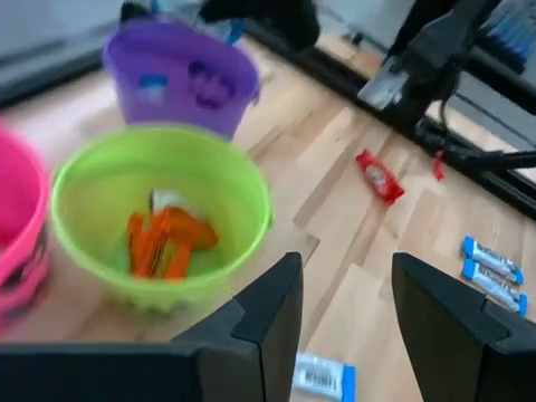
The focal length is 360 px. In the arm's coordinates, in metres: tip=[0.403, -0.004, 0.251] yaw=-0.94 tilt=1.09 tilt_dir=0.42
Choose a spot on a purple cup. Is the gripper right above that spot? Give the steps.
Purple cup: at (154, 48)
Going straight down, the gripper lands: below the picture
Offset right in the picture: about -0.140 m
Offset up in the picture: about 0.332 m
Picture right, in the arm's axes = (cos(yaw), sin(yaw)) = (cos(-0.94), sin(-0.94)) = (0.590, -0.808)
Picture up, in the arm's axes = (-sin(yaw), cos(yaw)) = (0.808, 0.590)
Move = offset right * picture right + offset up * picture up = -0.140 * (0.590, -0.808) + 0.332 * (0.808, 0.590) = (0.186, 0.309) m
Target = tip + move = (0.403, -0.004) + (0.186, 0.309) = (0.589, 0.305) m
Length of the move = sqrt(0.186^2 + 0.309^2) = 0.361 m
Lined up (within 0.02 m)? 0.361 >= 0.02, so no
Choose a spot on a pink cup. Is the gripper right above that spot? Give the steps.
Pink cup: at (1, 173)
Going straight down, the gripper lands: below the picture
Offset right in the picture: about -0.197 m
Offset up in the picture: about 0.138 m
Picture right, in the arm's axes = (cos(yaw), sin(yaw)) = (cos(-0.94), sin(-0.94)) = (0.590, -0.808)
Picture up, in the arm's axes = (-sin(yaw), cos(yaw)) = (0.808, 0.590)
Move = offset right * picture right + offset up * picture up = -0.197 * (0.590, -0.808) + 0.138 * (0.808, 0.590) = (-0.005, 0.241) m
Target = tip + move = (0.403, -0.004) + (-0.005, 0.241) = (0.398, 0.237) m
Length of the move = sqrt((-0.005)^2 + 0.241^2) = 0.241 m
Lined up (within 0.02 m)? 0.241 >= 0.02, so no
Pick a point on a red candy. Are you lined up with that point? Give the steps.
Red candy: at (381, 178)
Going straight down, the gripper lands: below the picture
Offset right in the picture: about 0.174 m
Offset up in the picture: about 0.300 m
Picture right, in the arm's axes = (cos(yaw), sin(yaw)) = (cos(-0.94), sin(-0.94)) = (0.590, -0.808)
Picture up, in the arm's axes = (-sin(yaw), cos(yaw)) = (0.808, 0.590)
Move = offset right * picture right + offset up * picture up = 0.174 * (0.590, -0.808) + 0.300 * (0.808, 0.590) = (0.345, 0.036) m
Target = tip + move = (0.403, -0.004) + (0.345, 0.036) = (0.748, 0.032) m
Length of the move = sqrt(0.345^2 + 0.036^2) = 0.347 m
Lined up (within 0.02 m)? 0.347 >= 0.02, so no
